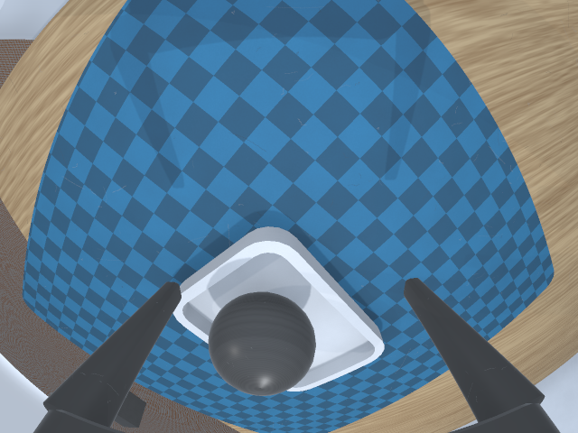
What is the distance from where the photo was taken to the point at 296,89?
0.437 feet

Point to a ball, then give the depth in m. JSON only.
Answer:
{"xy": [262, 344], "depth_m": 0.132}

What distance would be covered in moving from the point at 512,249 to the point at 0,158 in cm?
42.9

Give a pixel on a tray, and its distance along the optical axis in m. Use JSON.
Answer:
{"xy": [284, 280], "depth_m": 0.182}

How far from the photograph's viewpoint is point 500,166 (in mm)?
151

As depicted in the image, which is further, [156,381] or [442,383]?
[442,383]

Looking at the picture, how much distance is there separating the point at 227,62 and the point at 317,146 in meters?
0.07

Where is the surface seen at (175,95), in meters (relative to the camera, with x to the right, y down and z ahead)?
(-0.060, -0.065, 0.132)

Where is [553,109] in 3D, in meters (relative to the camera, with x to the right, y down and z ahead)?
(0.196, -0.079, 0.131)

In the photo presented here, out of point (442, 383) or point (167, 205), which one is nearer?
point (167, 205)

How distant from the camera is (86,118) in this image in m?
0.13

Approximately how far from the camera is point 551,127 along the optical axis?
0.450 feet

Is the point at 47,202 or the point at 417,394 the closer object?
the point at 47,202

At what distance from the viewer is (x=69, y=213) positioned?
16.0 cm

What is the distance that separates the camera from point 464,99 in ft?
0.44

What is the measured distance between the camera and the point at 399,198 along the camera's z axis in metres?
0.16

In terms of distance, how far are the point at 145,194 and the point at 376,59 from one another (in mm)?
152

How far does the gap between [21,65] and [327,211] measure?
238 millimetres

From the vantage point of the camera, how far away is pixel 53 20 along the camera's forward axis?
0.10 meters
